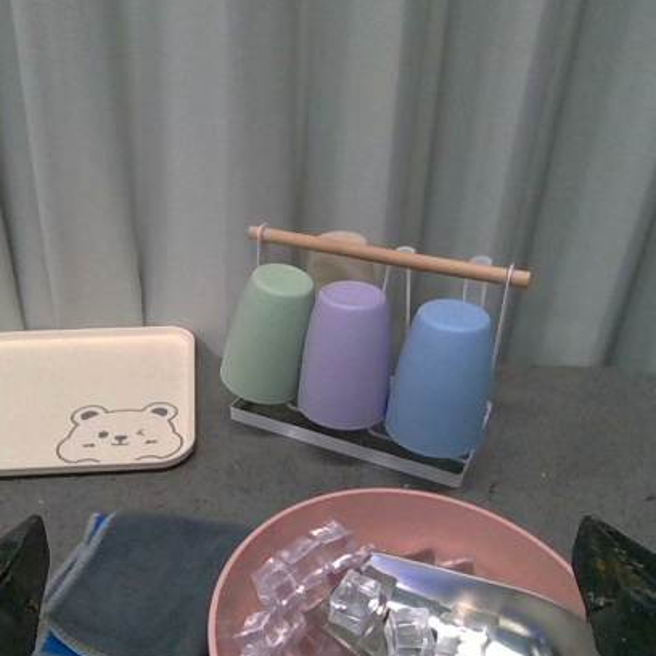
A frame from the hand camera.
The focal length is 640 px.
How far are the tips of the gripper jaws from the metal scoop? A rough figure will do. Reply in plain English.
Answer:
Estimated at 0.26 meters.
